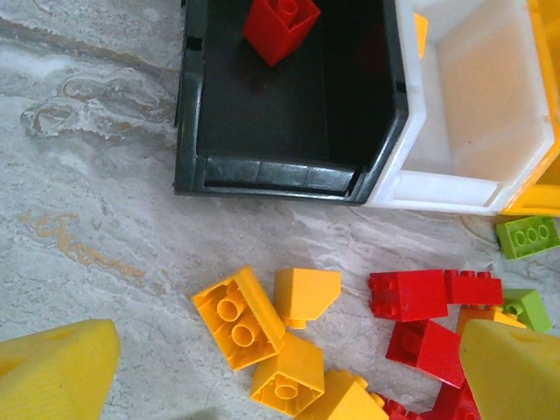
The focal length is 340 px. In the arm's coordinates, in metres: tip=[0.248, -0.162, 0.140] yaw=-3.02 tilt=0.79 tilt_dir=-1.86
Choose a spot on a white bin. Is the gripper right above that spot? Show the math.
White bin: pixel (475, 85)
Spot straight below the gripper: (217, 320)
Offset right in the picture ≈ 0.197 m
Offset up in the picture ≈ 0.181 m
Picture right, in the arm's axes = (cos(yaw), sin(yaw)) = (cos(-3.02), sin(-3.02)) = (-0.993, -0.121)
Picture up, in the arm's axes = (-sin(yaw), cos(yaw)) = (0.121, -0.993)
Move = offset right × picture right + offset up × picture up = 0.197 × (-0.993, -0.121) + 0.181 × (0.121, -0.993) = (-0.174, -0.204) m
Target = tip + move = (0.248, -0.162) + (-0.174, -0.204) = (0.074, -0.366) m
Distance to move = √((-0.174)² + (-0.204)²) = 0.268 m
Lined up (within 0.02 m)? 0.268 ≥ 0.02, so no
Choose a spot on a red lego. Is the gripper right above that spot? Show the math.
Red lego: pixel (278, 25)
Spot straight below the gripper: (217, 320)
Offset right in the picture ≈ 0.024 m
Offset up in the picture ≈ 0.178 m
Picture right, in the arm's axes = (cos(yaw), sin(yaw)) = (cos(-3.02), sin(-3.02)) = (-0.993, -0.121)
Picture up, in the arm's axes = (-sin(yaw), cos(yaw)) = (0.121, -0.993)
Move = offset right × picture right + offset up × picture up = 0.024 × (-0.993, -0.121) + 0.178 × (0.121, -0.993) = (-0.002, -0.180) m
Target = tip + move = (0.248, -0.162) + (-0.002, -0.180) = (0.246, -0.342) m
Distance to move = √((-0.002)² + (-0.180)²) = 0.180 m
Lined up (within 0.02 m)? 0.180 ≥ 0.02, so no
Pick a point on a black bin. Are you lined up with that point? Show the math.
Black bin: pixel (308, 127)
Spot straight below the gripper: (217, 320)
Offset right in the picture ≈ 0.062 m
Offset up in the picture ≈ 0.135 m
Picture right, in the arm's axes = (cos(yaw), sin(yaw)) = (cos(-3.02), sin(-3.02)) = (-0.993, -0.121)
Picture up, in the arm's axes = (-sin(yaw), cos(yaw)) = (0.121, -0.993)
Move = offset right × picture right + offset up × picture up = 0.062 × (-0.993, -0.121) + 0.135 × (0.121, -0.993) = (-0.045, -0.142) m
Target = tip + move = (0.248, -0.162) + (-0.045, -0.142) = (0.203, -0.304) m
Distance to move = √((-0.045)² + (-0.142)²) = 0.149 m
Lined up (within 0.02 m)? 0.149 ≥ 0.02, so no
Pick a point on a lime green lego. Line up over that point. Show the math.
Lime green lego: pixel (526, 236)
Spot straight below the gripper: (217, 320)
Offset right in the picture ≈ 0.266 m
Offset up in the picture ≈ 0.064 m
Picture right, in the arm's axes = (cos(yaw), sin(yaw)) = (cos(-3.02), sin(-3.02)) = (-0.993, -0.121)
Picture up, in the arm's axes = (-sin(yaw), cos(yaw)) = (0.121, -0.993)
Move = offset right × picture right + offset up × picture up = 0.266 × (-0.993, -0.121) + 0.064 × (0.121, -0.993) = (-0.256, -0.096) m
Target = tip + move = (0.248, -0.162) + (-0.256, -0.096) = (-0.008, -0.258) m
Distance to move = √((-0.256)² + (-0.096)²) = 0.273 m
Lined up to begin with (within 0.02 m)? 0.273 ≥ 0.02, so no
